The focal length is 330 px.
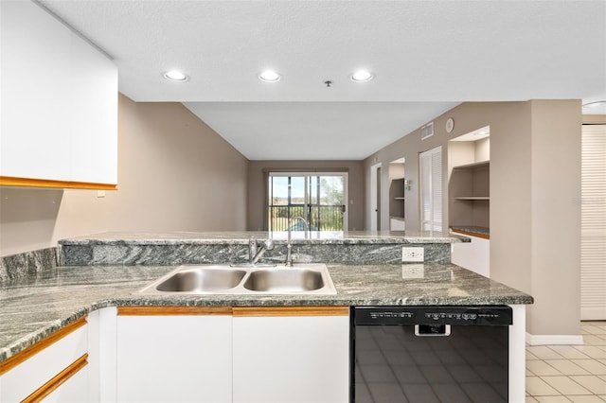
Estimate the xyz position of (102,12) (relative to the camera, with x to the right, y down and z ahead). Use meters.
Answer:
(-0.90, -0.85, 1.48)

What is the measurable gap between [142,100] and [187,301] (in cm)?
205

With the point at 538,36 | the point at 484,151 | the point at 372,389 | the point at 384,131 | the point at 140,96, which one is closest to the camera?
the point at 372,389

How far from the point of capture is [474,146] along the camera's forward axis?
13.7 ft

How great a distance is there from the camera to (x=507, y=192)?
319 centimetres

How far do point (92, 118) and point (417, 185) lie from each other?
4.48 m

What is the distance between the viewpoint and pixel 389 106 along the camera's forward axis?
12.7 feet

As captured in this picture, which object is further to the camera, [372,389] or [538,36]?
[538,36]

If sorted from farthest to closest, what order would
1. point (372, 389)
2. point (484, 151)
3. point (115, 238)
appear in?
point (484, 151), point (115, 238), point (372, 389)

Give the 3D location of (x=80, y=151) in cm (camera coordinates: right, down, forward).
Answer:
(-109, -24, 162)

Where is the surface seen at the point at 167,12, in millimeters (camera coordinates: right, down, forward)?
(-613, -852, 1482)

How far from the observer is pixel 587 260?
11.3ft

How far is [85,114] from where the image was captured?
1.65 metres

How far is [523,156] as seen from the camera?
299cm

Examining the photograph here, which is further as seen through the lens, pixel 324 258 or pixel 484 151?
pixel 484 151

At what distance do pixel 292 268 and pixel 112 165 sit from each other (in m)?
1.20

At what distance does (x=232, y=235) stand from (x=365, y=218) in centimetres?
729

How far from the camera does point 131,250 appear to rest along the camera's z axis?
2078 millimetres

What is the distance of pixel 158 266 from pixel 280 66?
4.84 ft

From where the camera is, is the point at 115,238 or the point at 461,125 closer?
the point at 115,238

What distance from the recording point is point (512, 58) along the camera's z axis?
1.96m

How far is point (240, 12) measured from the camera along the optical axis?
149 centimetres

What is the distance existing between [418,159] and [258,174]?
16.8ft
